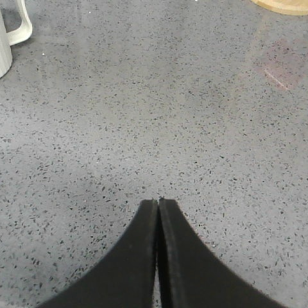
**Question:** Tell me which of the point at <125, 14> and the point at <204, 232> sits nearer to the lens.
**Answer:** point at <204, 232>

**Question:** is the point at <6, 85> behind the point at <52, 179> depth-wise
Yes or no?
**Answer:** yes

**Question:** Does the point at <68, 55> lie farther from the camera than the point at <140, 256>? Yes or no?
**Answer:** yes

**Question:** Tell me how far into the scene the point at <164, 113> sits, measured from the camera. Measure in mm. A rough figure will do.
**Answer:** 310

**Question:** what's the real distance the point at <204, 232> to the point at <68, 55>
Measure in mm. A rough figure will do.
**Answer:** 233

